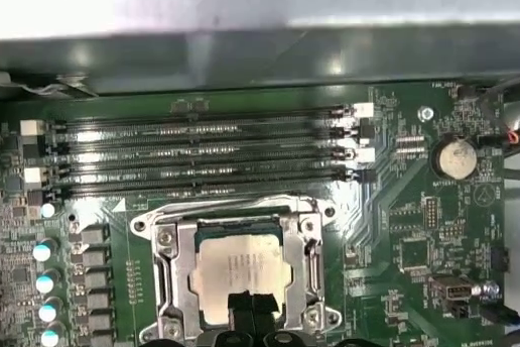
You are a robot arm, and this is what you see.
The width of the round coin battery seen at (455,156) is 2.3 cm.
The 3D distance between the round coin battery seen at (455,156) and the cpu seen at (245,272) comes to 12.2 cm.
